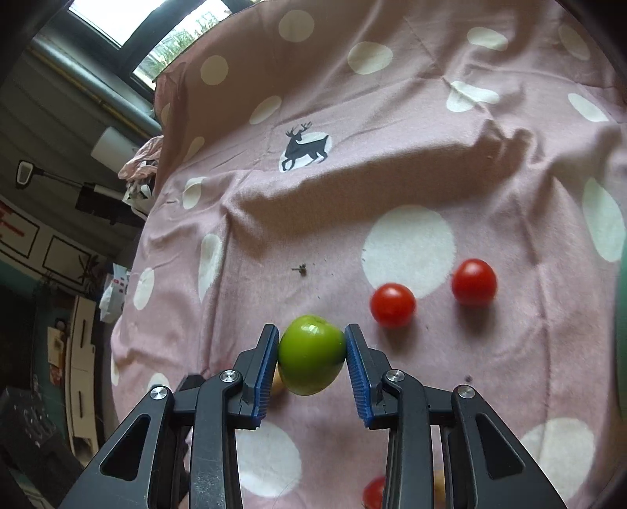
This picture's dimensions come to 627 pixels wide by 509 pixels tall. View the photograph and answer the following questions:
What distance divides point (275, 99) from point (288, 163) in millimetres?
193

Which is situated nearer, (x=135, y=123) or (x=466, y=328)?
(x=466, y=328)

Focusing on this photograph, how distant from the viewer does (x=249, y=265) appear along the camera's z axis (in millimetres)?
218

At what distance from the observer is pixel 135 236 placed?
1.516 m

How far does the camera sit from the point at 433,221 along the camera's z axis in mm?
156

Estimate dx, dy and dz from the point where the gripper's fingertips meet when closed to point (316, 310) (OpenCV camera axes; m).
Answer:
(0.002, -0.006, 0.045)

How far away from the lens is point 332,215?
19.2 cm

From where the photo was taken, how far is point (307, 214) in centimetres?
19.8

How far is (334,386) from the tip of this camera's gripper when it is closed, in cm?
4.8

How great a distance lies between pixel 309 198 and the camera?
0.191 m

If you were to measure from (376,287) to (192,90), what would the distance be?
53.6 centimetres

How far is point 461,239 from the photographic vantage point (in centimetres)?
14.1

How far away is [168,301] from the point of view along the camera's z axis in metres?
0.270

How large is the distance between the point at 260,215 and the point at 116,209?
1.235 m

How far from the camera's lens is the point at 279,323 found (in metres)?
0.187

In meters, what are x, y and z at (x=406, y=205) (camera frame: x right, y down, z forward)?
(0.070, -0.048, 0.168)

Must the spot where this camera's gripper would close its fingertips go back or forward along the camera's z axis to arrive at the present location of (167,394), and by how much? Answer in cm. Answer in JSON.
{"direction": "back", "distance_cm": 6.8}

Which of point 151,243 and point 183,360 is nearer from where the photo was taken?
point 183,360

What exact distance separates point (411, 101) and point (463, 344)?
0.807 ft

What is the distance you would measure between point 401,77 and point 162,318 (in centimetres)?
43.4

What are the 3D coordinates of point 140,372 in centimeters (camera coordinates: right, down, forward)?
(-24.4, 14.8, 25.6)

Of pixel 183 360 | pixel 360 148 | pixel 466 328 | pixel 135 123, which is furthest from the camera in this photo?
pixel 135 123

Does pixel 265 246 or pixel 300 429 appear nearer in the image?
pixel 300 429

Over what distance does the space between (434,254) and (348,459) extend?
15.0 centimetres

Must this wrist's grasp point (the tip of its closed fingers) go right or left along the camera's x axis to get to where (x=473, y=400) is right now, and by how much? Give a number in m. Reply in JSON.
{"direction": "right", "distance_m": 0.052}

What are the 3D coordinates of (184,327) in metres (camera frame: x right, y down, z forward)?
(-0.143, 0.066, 0.238)

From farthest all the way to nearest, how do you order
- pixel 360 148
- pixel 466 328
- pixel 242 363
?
pixel 360 148 → pixel 466 328 → pixel 242 363
